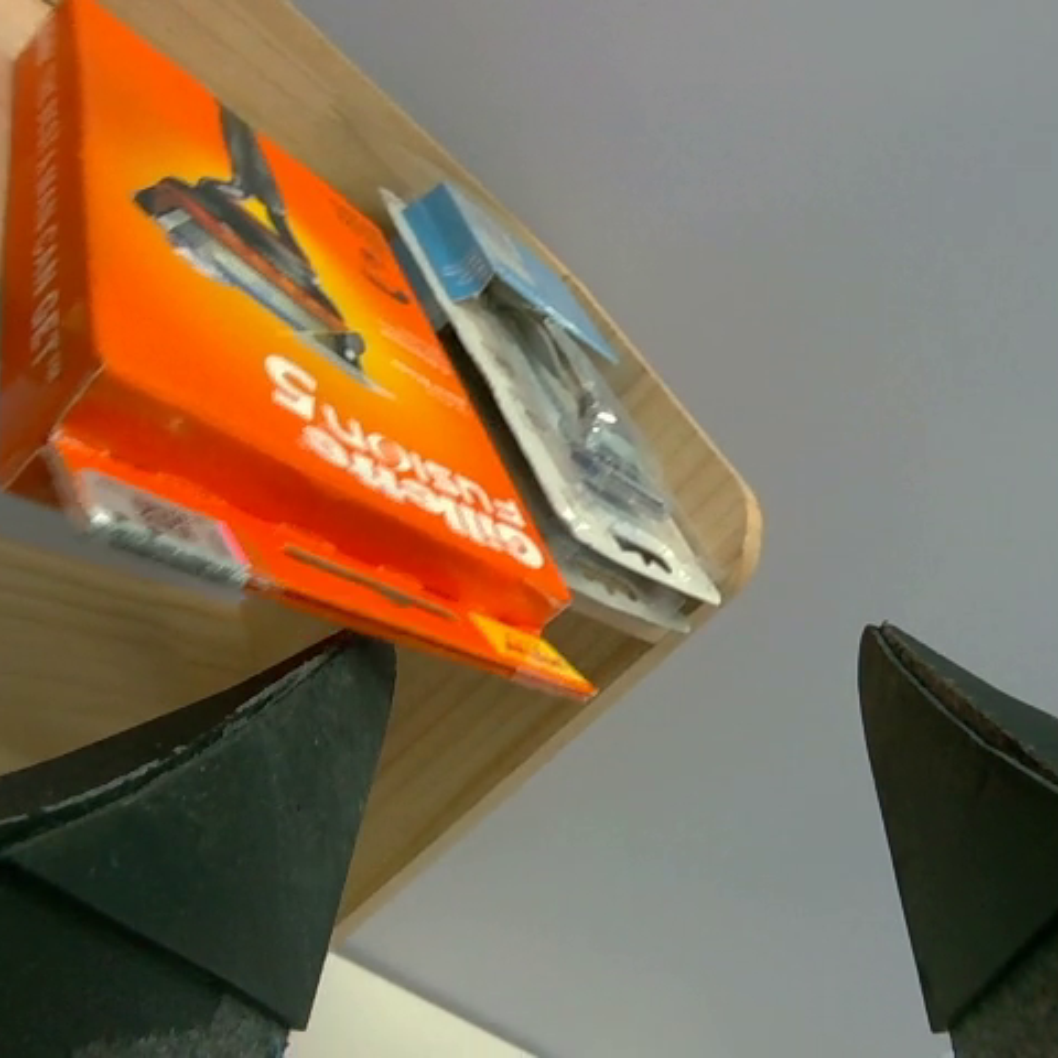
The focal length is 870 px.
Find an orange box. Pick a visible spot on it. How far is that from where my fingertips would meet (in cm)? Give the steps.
Where the fingertips would meet: at (629, 639), depth: about 14.9 cm
Orange box: at (230, 386), depth: about 13.5 cm
Forward = object depth - fingertip depth = 13.5 - 14.9 = -1.4 cm
Right of the fingertips: about -6.2 cm
Down from the fingertips: about -4.1 cm
Distance = sqrt(forward^2 + right^2 + down^2) = sqrt((-1.4)^2 + (-6.2)^2 + (-4.1)^2) = 7.6 cm
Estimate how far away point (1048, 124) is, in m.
0.464
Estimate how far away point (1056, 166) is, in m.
0.475
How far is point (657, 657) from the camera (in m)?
0.354
